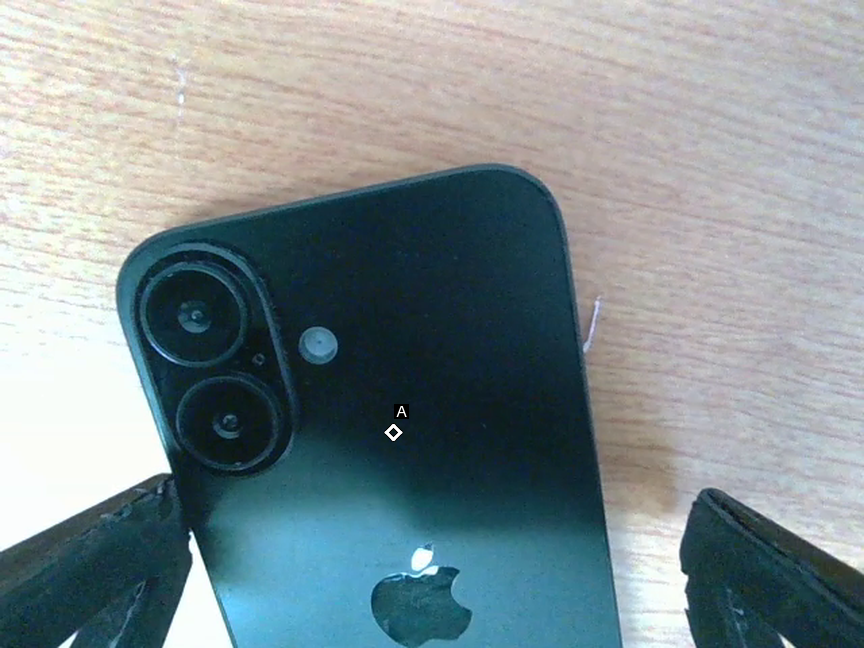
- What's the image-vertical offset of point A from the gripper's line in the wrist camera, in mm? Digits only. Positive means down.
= -16
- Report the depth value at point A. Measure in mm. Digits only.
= 88
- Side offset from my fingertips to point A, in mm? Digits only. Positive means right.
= -8
